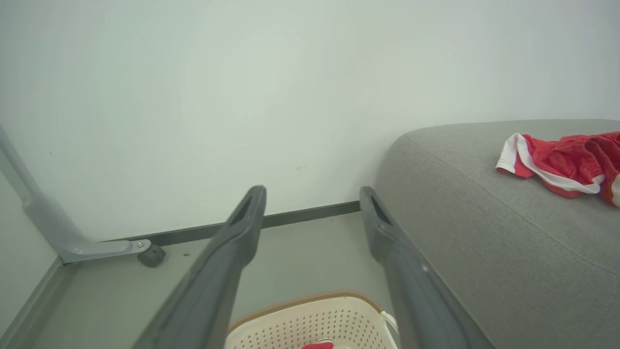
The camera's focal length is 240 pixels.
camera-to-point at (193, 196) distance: 0.627m
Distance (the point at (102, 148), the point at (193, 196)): 0.223m
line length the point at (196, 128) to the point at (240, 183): 0.182m
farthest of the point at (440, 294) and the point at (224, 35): The point at (224, 35)
